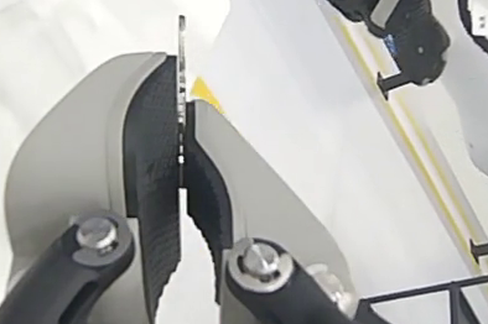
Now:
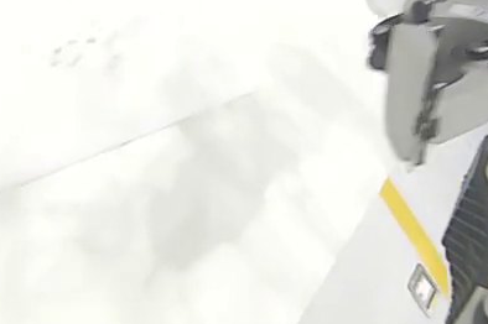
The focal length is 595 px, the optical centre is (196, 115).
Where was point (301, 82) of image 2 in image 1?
out of view
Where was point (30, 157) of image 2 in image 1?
out of view
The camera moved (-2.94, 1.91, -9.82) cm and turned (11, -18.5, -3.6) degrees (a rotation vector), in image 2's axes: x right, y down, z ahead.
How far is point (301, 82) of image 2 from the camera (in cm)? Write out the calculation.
Match in image 1: out of view, so can't triangulate
Estimated depth ≈ 58.5 cm
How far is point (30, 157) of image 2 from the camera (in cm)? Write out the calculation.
Match in image 1: out of view, so can't triangulate
Estimated depth ≈ 35.8 cm
